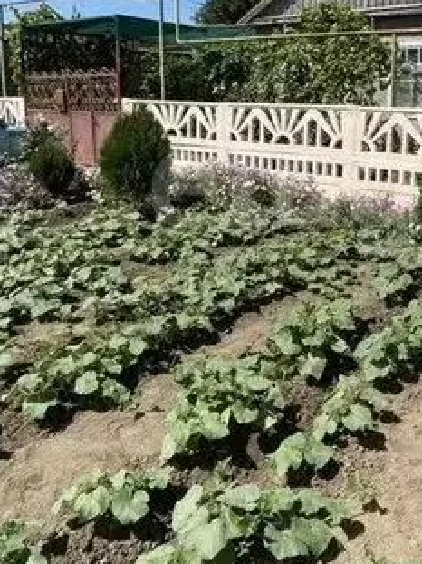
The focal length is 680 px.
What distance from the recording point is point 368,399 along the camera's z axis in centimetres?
321

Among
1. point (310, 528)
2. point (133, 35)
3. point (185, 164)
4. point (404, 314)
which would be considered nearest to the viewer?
point (310, 528)

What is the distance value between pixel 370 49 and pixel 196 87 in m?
3.23

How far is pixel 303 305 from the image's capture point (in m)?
4.50

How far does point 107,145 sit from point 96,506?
6.29 meters

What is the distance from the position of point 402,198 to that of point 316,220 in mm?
1043

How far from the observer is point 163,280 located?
212 inches

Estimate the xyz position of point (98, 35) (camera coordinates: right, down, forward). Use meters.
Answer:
(-2.07, -4.62, 12.61)

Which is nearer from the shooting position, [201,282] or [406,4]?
[201,282]

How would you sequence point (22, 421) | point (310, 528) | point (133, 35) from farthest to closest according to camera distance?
1. point (133, 35)
2. point (22, 421)
3. point (310, 528)

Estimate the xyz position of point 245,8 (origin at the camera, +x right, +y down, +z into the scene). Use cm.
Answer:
(214, -1719, 4099)

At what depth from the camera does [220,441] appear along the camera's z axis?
9.93ft

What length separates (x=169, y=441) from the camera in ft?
9.71

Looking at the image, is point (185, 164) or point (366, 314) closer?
point (366, 314)

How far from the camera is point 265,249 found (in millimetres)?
5805

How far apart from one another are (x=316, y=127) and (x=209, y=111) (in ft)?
6.83

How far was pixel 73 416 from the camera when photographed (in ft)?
11.5

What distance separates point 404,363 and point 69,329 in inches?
82.0

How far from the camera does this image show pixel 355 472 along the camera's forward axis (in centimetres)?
285

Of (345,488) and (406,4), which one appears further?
(406,4)

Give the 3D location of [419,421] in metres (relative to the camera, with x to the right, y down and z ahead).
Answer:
(0.98, 0.64, 3.19)

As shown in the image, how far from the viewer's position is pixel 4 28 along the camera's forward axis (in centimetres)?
1556

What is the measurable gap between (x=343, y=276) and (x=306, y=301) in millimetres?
655
